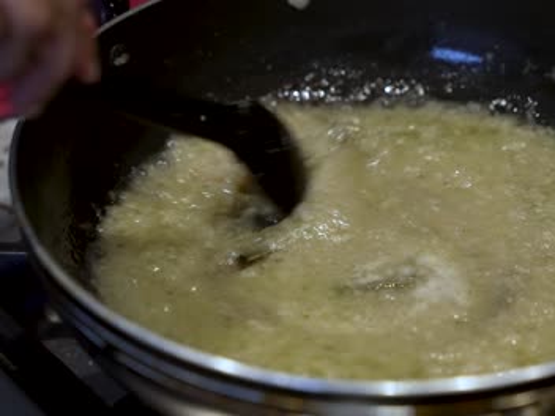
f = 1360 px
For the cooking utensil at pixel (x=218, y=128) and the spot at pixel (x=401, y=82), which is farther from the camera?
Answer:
spot at pixel (x=401, y=82)
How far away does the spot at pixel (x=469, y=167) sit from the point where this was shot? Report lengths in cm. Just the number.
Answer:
61.4
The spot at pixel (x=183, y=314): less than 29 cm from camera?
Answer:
nope
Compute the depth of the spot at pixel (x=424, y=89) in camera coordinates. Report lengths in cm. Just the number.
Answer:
66.0
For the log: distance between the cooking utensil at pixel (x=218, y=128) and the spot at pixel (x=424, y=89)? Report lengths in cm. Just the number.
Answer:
13.3
